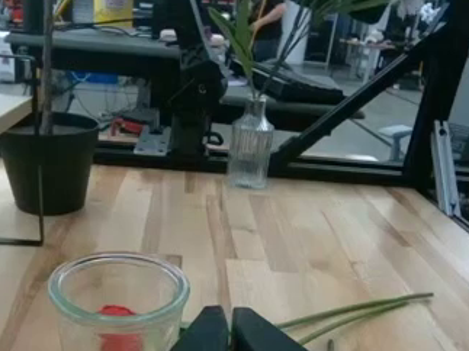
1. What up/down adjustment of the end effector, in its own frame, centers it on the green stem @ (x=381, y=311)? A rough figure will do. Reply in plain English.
Move 14 centimeters down.
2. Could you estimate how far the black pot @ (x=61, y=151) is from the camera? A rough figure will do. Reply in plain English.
Maybe 50 centimeters.
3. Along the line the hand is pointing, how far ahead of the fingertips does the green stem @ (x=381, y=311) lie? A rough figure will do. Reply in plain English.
27 centimeters from the fingertips.
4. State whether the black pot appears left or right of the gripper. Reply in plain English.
From what I can see, left.
